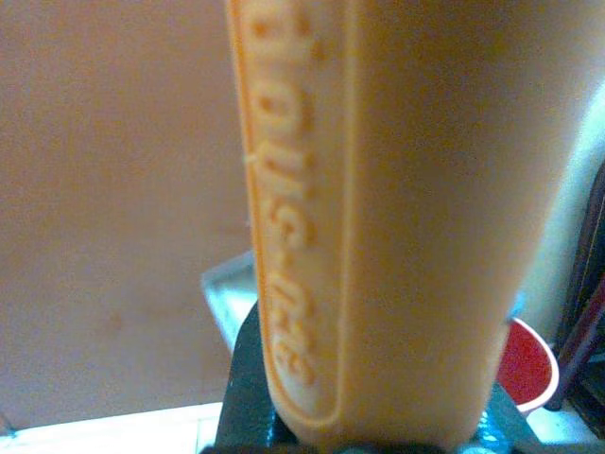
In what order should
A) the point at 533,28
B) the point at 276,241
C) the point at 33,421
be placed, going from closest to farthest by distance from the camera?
the point at 533,28, the point at 276,241, the point at 33,421

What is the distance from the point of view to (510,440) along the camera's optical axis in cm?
6.4

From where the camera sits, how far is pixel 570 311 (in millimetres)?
812

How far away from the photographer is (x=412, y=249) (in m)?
0.053

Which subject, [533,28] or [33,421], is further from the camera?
[33,421]

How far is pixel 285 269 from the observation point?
0.063m

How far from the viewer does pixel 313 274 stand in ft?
0.198

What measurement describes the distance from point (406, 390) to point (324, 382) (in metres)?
0.014

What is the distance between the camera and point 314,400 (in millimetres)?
68

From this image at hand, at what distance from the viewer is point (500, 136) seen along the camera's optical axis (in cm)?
4.7

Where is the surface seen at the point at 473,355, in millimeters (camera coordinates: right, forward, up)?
(27, 61, -21)

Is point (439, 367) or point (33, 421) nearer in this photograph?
point (439, 367)

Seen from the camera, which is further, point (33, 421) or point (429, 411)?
point (33, 421)

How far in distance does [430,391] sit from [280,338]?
2.7 cm

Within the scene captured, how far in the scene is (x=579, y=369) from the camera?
0.824 meters

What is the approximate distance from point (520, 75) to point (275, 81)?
0.030 metres

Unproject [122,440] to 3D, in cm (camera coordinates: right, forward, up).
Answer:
(-38.8, 80.8, -45.2)

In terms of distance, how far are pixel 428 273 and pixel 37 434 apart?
1.066 metres

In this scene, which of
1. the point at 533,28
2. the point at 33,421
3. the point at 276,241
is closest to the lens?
the point at 533,28

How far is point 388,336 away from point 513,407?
1.30 inches

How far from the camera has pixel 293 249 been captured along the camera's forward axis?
0.061 metres

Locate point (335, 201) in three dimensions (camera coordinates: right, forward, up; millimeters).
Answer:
(4, 54, 3)
